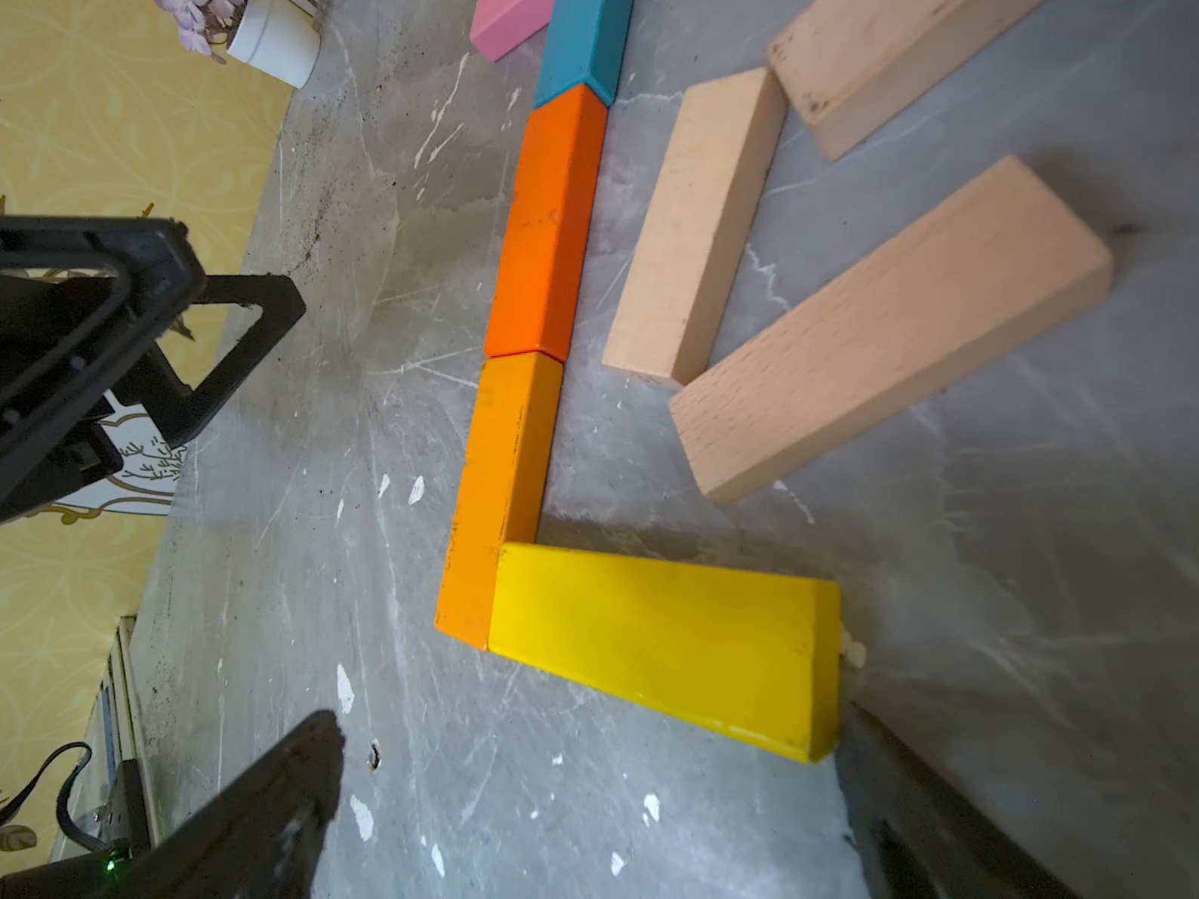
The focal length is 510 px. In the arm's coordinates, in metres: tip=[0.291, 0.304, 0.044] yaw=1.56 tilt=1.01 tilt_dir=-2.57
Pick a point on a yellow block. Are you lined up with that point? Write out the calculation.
Yellow block: at (661, 635)
Going straight down, the gripper lands at: (685, 717)
Gap right in the picture ≈ 0.005 m (measured in the arm's xy plane; from this camera angle, the point appears left of the landing spot)
Gap up in the picture ≈ 0.018 m
Picture right, in the arm's axes = (cos(yaw), sin(yaw)) = (cos(1.56), sin(1.56)) = (0.011, 1.000)
Picture up, in the arm's axes = (-sin(yaw), cos(yaw)) = (-1.000, 0.011)
Move = gap right * picture right + gap up * picture up = 0.005 * (0.011, 1.000) + 0.018 * (-1.000, 0.011) = (-0.018, 0.005) m
Target = tip + move = (0.291, 0.304) + (-0.018, 0.005) = (0.273, 0.309) m
Length of the move = sqrt((-0.018)^2 + 0.005^2) = 0.019 m
Lined up (within 0.02 m)? 0.019 < 0.02, so yes
